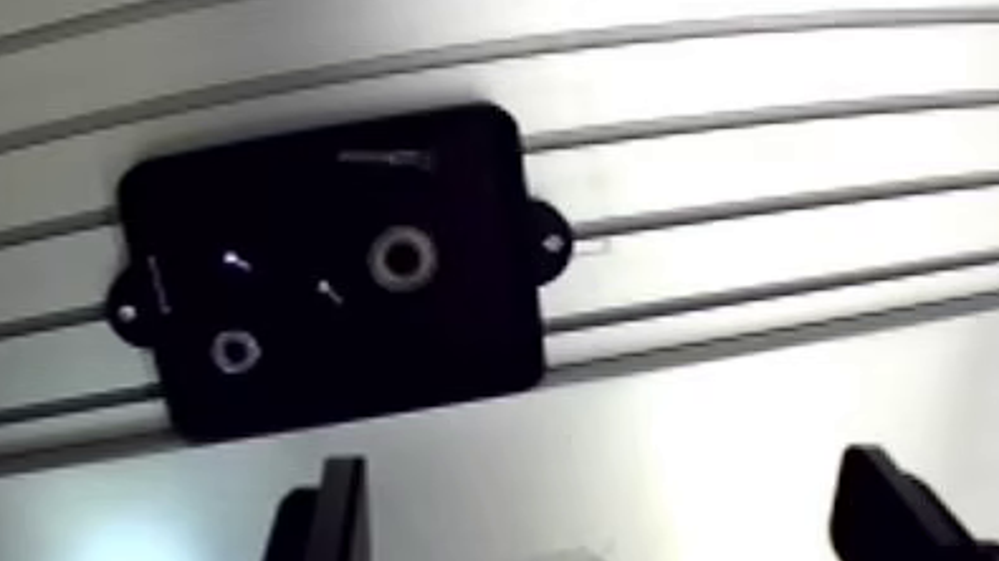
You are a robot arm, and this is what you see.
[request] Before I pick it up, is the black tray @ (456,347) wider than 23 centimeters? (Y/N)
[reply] N
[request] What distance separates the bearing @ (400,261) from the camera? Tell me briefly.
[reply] Around 48.7 centimeters.
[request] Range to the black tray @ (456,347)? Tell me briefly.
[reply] 50.5 centimeters from the camera.
